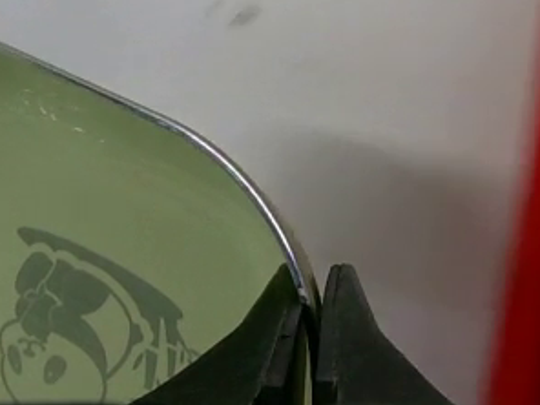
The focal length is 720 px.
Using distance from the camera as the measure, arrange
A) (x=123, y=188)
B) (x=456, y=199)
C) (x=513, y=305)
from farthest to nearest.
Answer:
(x=456, y=199)
(x=513, y=305)
(x=123, y=188)

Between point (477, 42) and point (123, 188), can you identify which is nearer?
point (123, 188)

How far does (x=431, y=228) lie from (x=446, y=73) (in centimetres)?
7.1

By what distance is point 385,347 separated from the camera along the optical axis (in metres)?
0.096

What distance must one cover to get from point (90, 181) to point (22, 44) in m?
0.231

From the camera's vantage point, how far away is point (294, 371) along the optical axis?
0.093 meters

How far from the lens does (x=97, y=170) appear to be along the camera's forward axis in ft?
0.575

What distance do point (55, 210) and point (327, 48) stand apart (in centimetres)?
18.9

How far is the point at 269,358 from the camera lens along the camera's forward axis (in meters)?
0.093

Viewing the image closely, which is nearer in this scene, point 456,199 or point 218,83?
point 456,199

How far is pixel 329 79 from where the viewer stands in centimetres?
33.3

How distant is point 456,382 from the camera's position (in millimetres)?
304

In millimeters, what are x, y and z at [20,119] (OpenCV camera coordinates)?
(-61, -21, 184)

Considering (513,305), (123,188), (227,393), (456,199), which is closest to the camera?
(227,393)

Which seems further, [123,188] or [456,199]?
[456,199]

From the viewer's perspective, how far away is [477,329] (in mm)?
304

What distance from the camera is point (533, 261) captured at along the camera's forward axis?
0.258 m

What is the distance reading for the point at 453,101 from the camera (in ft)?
1.037

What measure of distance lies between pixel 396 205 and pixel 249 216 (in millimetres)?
171

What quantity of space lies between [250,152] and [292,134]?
0.022m

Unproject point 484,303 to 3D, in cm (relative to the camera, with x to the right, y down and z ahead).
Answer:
(9.3, 4.4, 30.4)

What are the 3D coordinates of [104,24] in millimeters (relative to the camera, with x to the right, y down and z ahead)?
(-82, -89, 366)

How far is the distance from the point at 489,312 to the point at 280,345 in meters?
0.227
